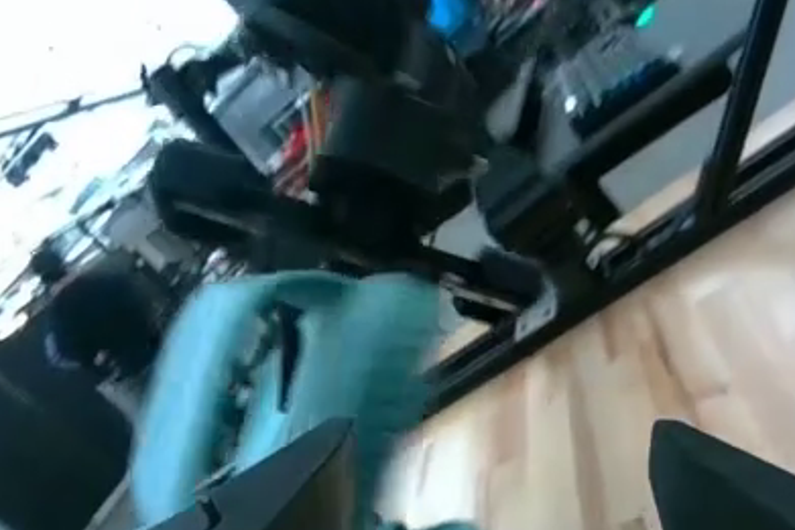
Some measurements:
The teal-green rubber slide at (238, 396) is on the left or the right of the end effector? Confirmed: left.
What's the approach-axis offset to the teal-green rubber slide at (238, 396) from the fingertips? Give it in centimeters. Estimated 9.3 centimeters.
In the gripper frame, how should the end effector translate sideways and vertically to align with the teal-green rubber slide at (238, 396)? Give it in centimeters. Move 7.6 centimeters left and 3.5 centimeters down.
